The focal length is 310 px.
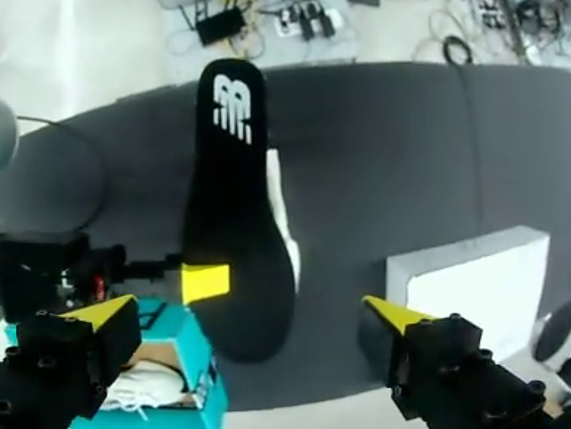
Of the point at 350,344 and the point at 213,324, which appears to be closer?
the point at 213,324

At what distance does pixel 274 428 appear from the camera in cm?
153.0

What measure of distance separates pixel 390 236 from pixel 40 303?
1.793 feet

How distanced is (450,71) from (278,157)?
40.0 centimetres

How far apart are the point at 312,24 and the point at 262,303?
1161mm

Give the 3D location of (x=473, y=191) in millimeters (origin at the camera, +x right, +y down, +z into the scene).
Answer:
(396, -39, 561)

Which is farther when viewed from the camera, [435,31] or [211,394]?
[435,31]

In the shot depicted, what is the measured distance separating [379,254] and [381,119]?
0.25m

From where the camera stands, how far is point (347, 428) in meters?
1.56

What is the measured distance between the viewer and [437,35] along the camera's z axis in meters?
1.23

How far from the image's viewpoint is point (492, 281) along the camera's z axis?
0.49m

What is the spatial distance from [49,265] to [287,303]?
181 mm

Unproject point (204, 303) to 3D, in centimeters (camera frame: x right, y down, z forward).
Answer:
(-6.1, 6.9, 22.4)

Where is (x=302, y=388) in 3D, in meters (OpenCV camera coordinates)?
(0.046, 0.391, 0.614)

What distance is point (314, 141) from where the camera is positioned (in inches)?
20.74

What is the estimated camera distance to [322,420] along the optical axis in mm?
1537

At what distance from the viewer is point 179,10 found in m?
1.03

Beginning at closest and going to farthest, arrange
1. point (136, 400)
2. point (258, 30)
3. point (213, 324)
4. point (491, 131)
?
point (213, 324), point (136, 400), point (491, 131), point (258, 30)

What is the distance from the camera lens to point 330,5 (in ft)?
3.47

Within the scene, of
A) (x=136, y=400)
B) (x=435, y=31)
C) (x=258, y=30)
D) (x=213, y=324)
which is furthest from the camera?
(x=435, y=31)

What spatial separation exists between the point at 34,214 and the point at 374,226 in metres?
0.71

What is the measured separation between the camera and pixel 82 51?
114.0 cm

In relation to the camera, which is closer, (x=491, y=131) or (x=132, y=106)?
(x=132, y=106)
